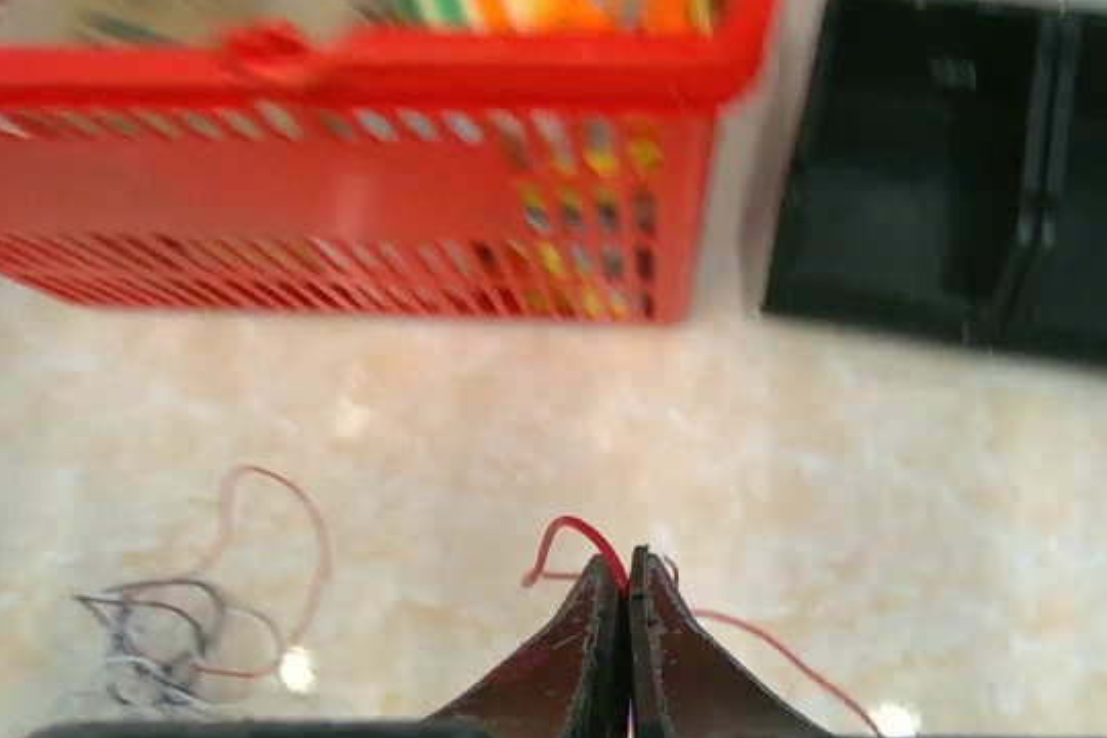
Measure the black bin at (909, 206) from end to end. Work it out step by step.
Actual size ≈ 17.7 cm
Edge pixels: (890, 327), (941, 1)
Size in pixels = √((941 − 890)² + (327 − 1)²) = 330 px
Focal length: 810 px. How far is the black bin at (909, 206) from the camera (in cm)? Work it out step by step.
Distance = focal length × actual size / size in pixels = 810 × 17.7 / 330 = 43.4 cm
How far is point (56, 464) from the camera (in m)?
0.46
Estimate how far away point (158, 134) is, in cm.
28.1
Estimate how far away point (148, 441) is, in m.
0.46
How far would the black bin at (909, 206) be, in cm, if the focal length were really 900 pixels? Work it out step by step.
Distance = focal length × actual size / size in pixels = 900 × 17.7 / 330 = 48.3 cm
